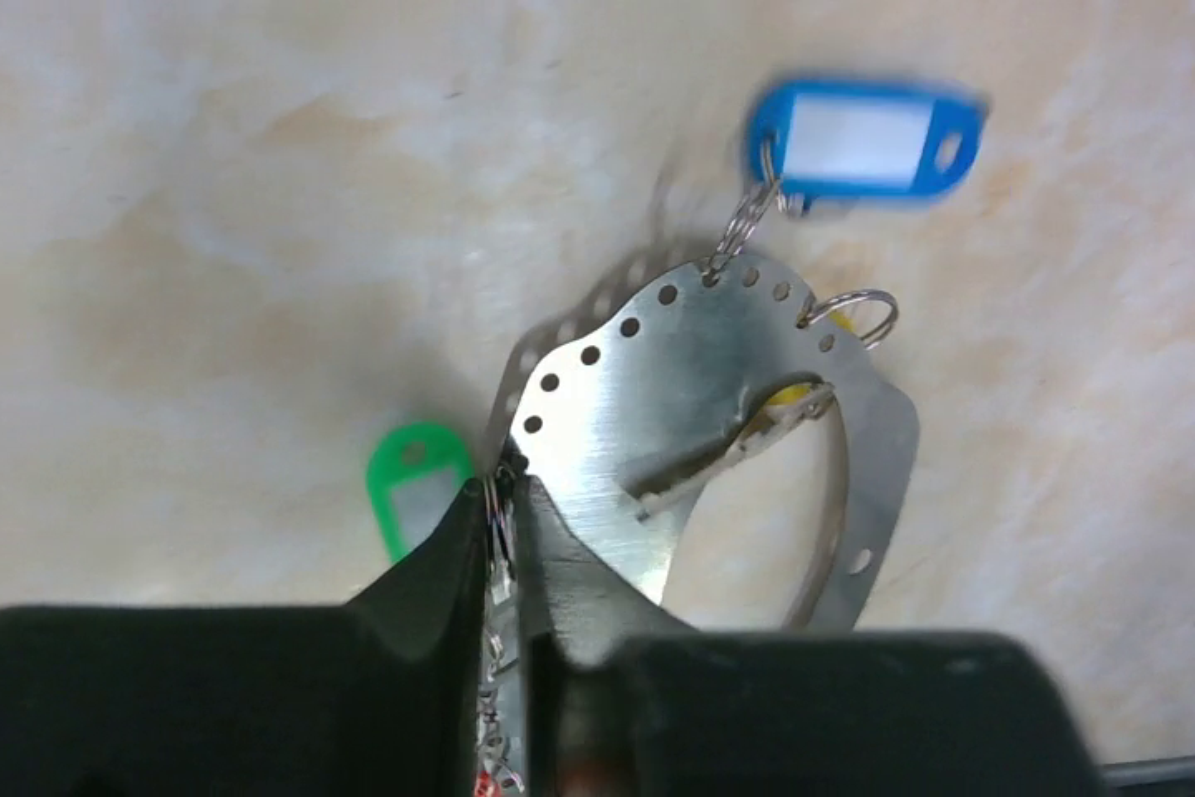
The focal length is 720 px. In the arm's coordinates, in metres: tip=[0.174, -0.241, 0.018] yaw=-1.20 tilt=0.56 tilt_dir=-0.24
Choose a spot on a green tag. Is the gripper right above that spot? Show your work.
Green tag: pixel (420, 464)
Going straight down, the gripper lands at: (490, 474)
Error right in the image: about -0.016 m
Error up in the image: about 0.006 m
Image right, in the arm's axes = (cos(yaw), sin(yaw)) = (cos(-1.20), sin(-1.20)) = (0.362, -0.932)
Image up, in the arm's axes = (-sin(yaw), cos(yaw)) = (0.932, 0.362)
Move = error right * image right + error up * image up = -0.016 * (0.362, -0.932) + 0.006 * (0.932, 0.362) = (0.000, 0.017) m
New position = tip + move = (0.174, -0.241) + (0.000, 0.017) = (0.174, -0.224) m
Distance to move = sqrt(0.000^2 + 0.017^2) = 0.017 m
Lined up (within 0.02 m)? 0.017 < 0.02, so yes
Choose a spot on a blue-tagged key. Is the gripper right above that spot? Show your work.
Blue-tagged key: pixel (855, 140)
Going straight down, the gripper lands at: (490, 474)
Error right in the image: about 0.074 m
Error up in the image: about 0.068 m
Image right, in the arm's axes = (cos(yaw), sin(yaw)) = (cos(-1.20), sin(-1.20)) = (0.362, -0.932)
Image up, in the arm's axes = (-sin(yaw), cos(yaw)) = (0.932, 0.362)
Move = error right * image right + error up * image up = 0.074 * (0.362, -0.932) + 0.068 * (0.932, 0.362) = (0.090, -0.044) m
New position = tip + move = (0.174, -0.241) + (0.090, -0.044) = (0.264, -0.285) m
Distance to move = sqrt(0.090^2 + (-0.044)^2) = 0.100 m
Lined up (within 0.02 m)? 0.100 >= 0.02, so no
